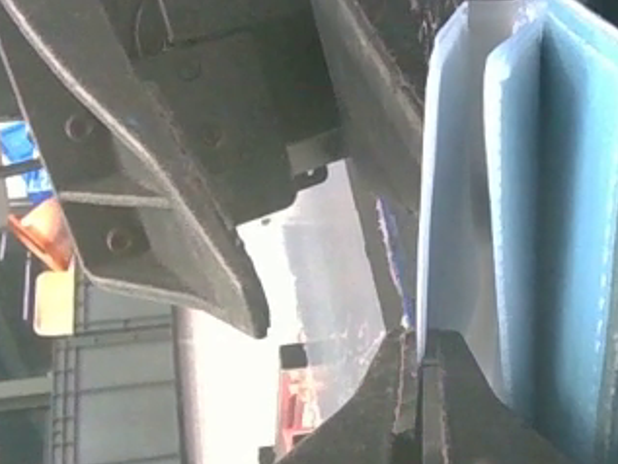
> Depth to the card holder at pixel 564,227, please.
11.7 cm
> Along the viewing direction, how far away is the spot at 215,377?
255.4 cm
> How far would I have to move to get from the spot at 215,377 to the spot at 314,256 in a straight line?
182.5 cm
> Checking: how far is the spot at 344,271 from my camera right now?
63.8 cm
